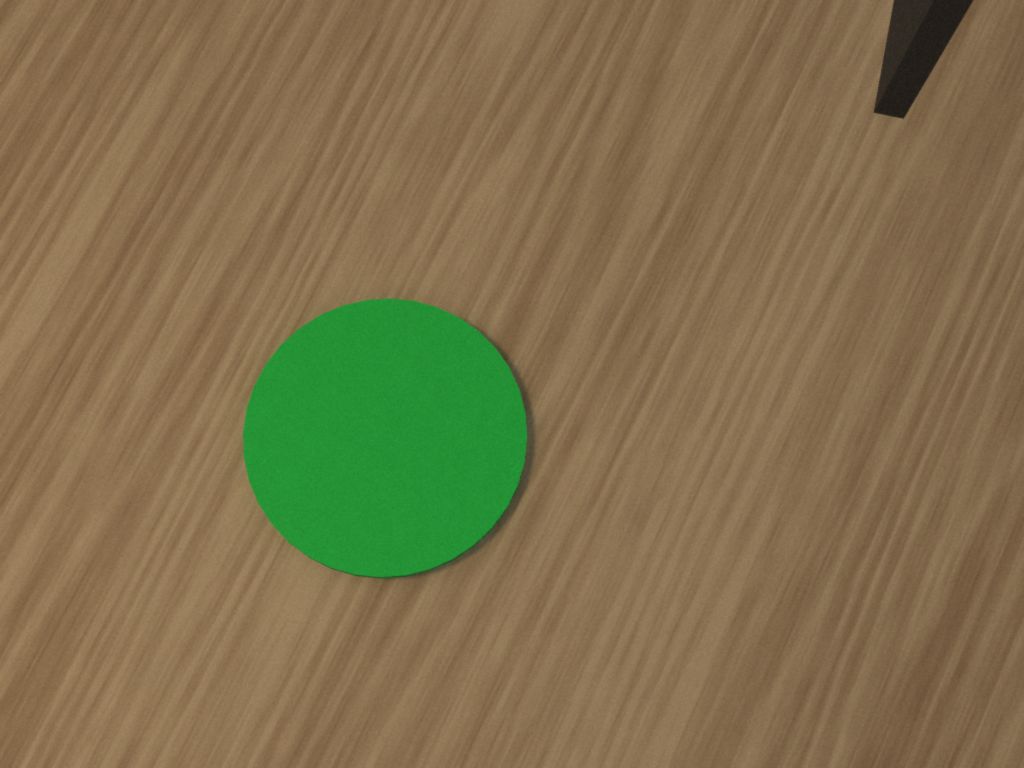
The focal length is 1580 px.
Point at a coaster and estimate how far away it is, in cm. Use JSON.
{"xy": [385, 438], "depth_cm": 48.5}
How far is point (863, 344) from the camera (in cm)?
49.5
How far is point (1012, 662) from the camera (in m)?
0.472
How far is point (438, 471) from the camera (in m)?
0.482
